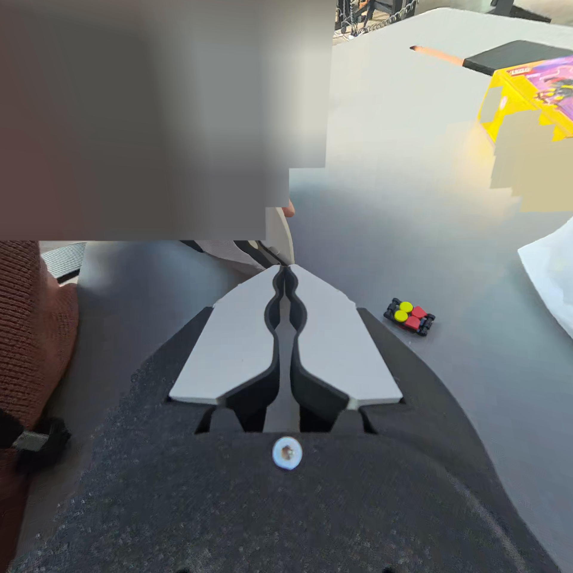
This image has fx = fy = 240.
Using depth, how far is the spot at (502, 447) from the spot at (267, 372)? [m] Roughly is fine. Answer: About 0.14m.
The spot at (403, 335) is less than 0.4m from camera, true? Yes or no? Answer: Yes.
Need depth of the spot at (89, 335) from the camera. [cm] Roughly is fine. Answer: About 22cm.
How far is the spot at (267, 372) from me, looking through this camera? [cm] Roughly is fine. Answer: About 7cm.
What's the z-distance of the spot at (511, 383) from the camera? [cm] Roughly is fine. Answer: About 14cm.
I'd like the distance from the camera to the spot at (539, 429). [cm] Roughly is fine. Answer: About 13cm.
